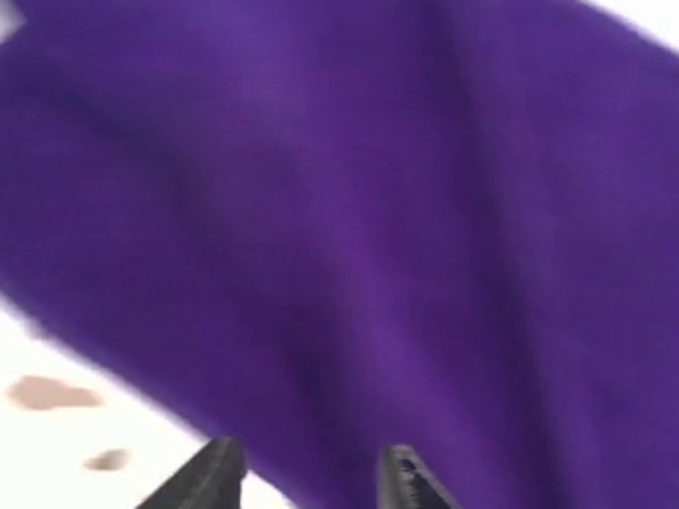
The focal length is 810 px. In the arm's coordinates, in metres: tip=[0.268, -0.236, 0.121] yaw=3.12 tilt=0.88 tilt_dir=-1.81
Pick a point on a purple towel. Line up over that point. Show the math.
Purple towel: at (336, 181)
Going straight down, the gripper lands at: (232, 407)
Gap right in the picture ≈ 0.032 m
Gap up in the picture ≈ 0.073 m
Picture right, in the arm's axes = (cos(yaw), sin(yaw)) = (cos(3.12), sin(3.12)) = (-1.000, 0.022)
Picture up, in the arm's axes = (-sin(yaw), cos(yaw)) = (-0.022, -1.000)
Move = gap right × picture right + gap up × picture up = 0.032 × (-1.000, 0.022) + 0.073 × (-0.022, -1.000) = (-0.034, -0.072) m
Goal = tip + move = (0.268, -0.236) + (-0.034, -0.072) = (0.234, -0.308) m
Length of the move = √((-0.034)² + (-0.072)²) = 0.080 m
Lined up before the move (within 0.02 m)? 0.080 ≥ 0.02, so no
